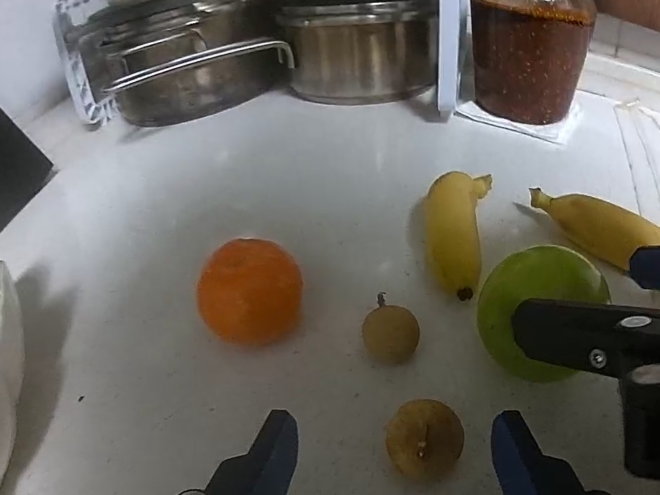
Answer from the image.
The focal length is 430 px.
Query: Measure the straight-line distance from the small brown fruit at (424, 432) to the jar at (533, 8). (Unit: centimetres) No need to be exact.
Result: 30
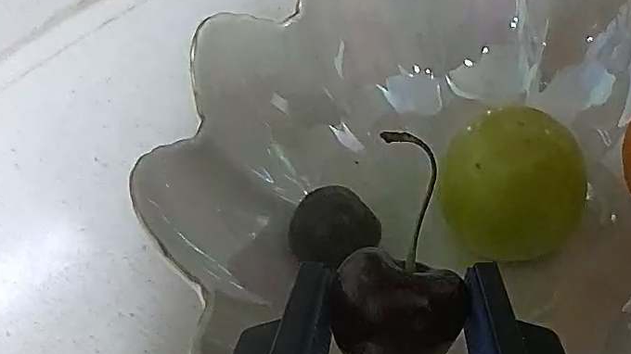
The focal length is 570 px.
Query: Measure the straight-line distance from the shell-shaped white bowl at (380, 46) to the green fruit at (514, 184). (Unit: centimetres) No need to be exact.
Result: 8
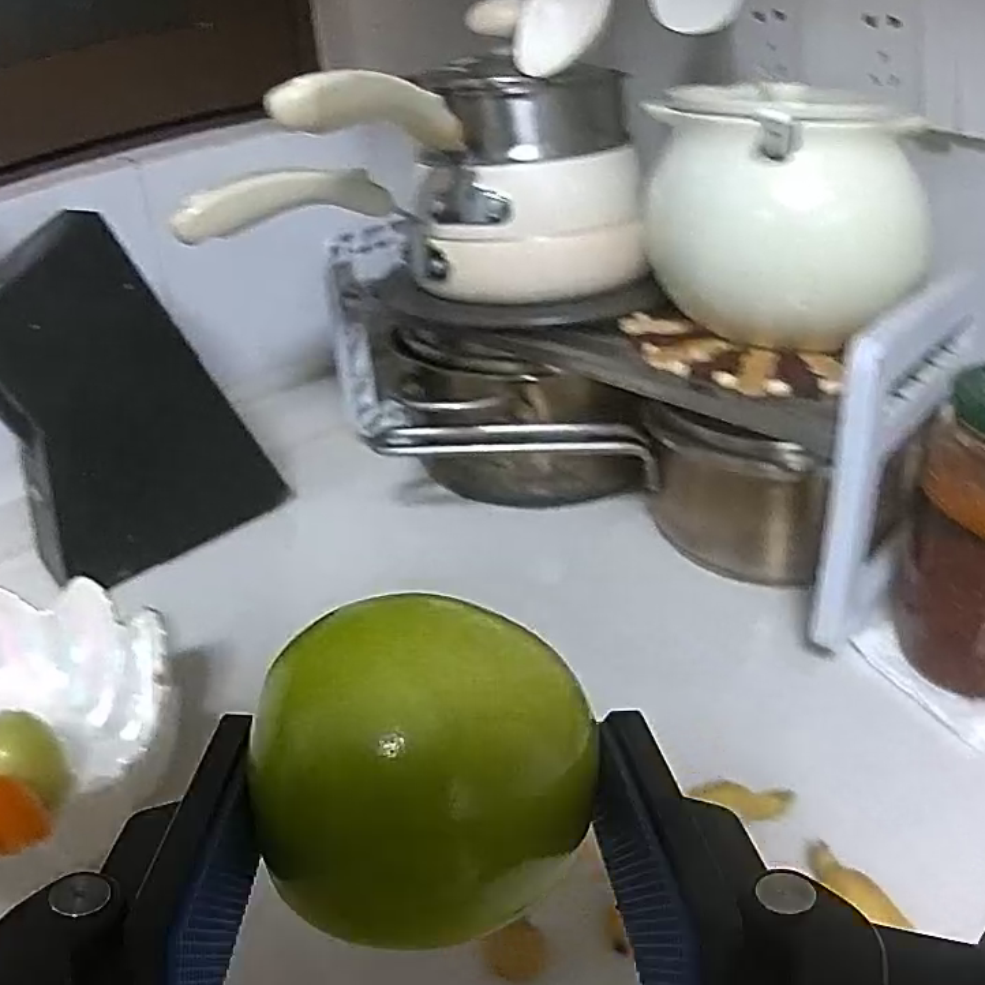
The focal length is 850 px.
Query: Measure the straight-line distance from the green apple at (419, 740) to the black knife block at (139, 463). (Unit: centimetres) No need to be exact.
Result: 45
